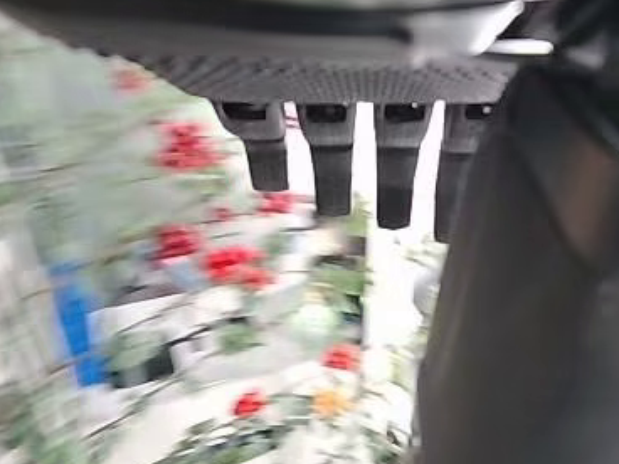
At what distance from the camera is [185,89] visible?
0.289 feet

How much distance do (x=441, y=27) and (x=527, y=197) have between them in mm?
21

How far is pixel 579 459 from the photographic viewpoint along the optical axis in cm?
6.1

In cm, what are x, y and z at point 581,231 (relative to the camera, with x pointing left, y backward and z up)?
(-2.9, -5.2, 0.0)

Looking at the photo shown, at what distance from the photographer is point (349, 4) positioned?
5.0cm

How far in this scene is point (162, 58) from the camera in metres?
0.064

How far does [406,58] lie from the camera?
0.185ft

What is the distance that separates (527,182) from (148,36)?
0.044m

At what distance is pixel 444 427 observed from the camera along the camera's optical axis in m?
0.075

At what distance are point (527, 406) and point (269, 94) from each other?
0.066 m

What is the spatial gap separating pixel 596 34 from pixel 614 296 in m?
0.028

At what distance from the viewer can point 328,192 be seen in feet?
0.568

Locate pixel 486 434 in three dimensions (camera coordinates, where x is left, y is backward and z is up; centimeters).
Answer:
(-2.5, -6.8, -2.8)

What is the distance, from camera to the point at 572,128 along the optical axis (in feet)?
0.173

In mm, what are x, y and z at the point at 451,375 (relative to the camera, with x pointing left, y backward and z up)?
(-21, -72, -21)

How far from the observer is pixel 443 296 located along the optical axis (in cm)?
7.5
